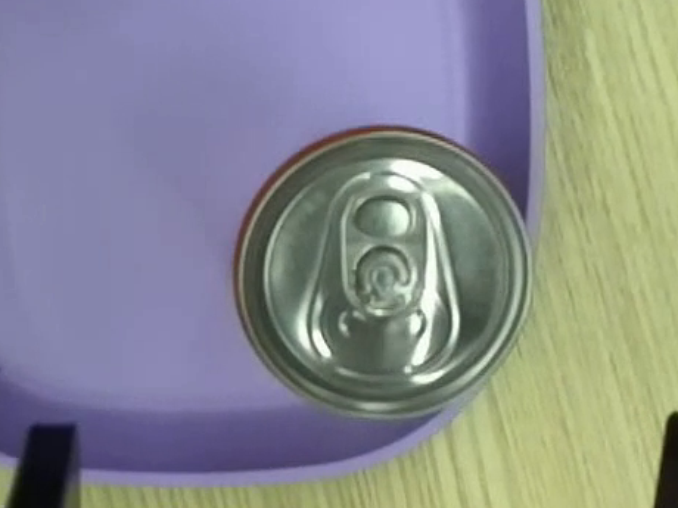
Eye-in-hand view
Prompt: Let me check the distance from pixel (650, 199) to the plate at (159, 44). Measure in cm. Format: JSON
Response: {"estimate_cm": 14.3}

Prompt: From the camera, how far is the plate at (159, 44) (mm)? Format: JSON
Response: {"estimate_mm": 308}

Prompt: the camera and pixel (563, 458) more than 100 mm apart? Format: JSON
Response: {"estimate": true}

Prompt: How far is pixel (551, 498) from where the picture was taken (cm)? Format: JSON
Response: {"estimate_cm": 32.1}

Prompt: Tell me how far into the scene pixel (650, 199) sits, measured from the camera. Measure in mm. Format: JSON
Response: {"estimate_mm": 318}

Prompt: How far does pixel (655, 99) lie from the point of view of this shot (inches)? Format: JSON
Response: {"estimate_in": 12.5}

